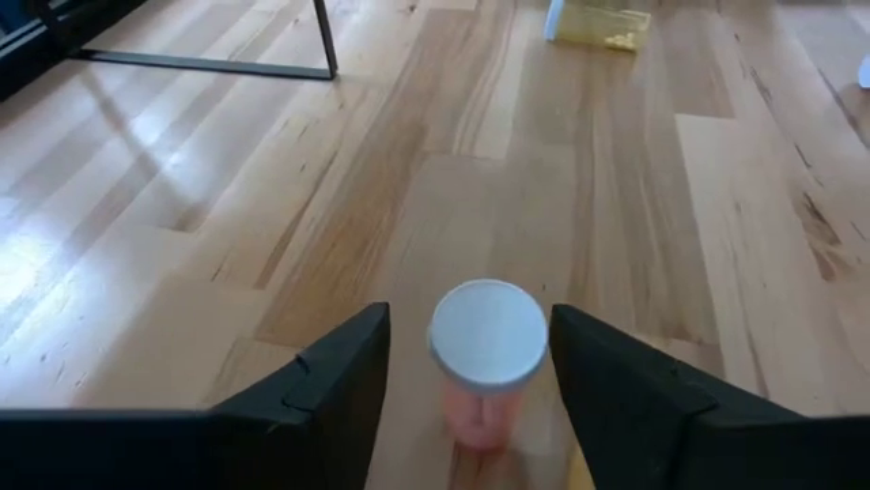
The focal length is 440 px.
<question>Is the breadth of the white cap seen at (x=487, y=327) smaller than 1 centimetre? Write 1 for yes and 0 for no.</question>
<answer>0</answer>
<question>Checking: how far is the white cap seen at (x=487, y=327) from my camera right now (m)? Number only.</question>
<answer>0.10</answer>
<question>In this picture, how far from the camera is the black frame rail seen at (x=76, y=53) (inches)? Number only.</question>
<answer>12</answer>
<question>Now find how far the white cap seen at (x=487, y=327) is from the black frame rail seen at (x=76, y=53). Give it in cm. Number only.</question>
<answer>37</answer>
